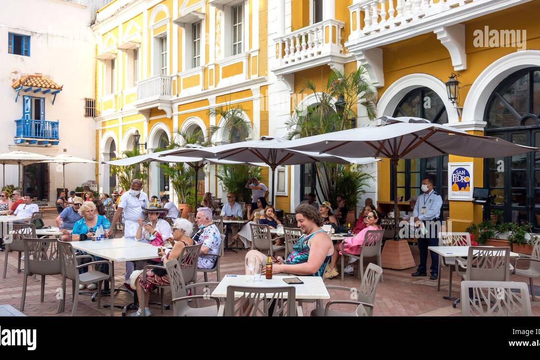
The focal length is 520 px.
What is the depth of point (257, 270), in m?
5.113
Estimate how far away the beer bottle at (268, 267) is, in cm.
472.7
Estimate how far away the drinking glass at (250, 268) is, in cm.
518.0
